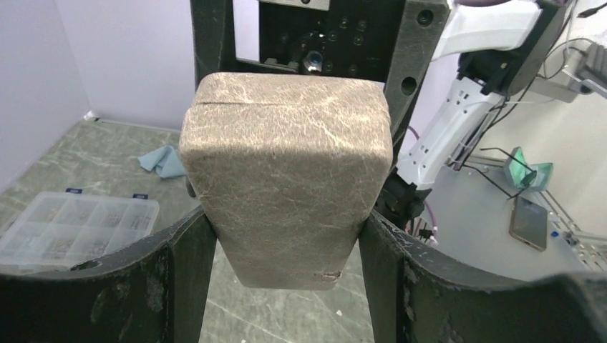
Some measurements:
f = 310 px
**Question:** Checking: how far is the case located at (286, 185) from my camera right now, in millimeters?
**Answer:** 101 mm

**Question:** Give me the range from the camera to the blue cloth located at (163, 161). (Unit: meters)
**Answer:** 0.687 m

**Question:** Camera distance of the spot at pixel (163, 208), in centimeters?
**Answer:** 61.0 cm

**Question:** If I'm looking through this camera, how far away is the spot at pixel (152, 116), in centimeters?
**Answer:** 82.5 cm

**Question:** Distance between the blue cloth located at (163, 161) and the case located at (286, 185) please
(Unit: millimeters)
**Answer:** 662 mm

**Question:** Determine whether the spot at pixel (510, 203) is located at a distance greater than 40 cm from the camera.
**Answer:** Yes

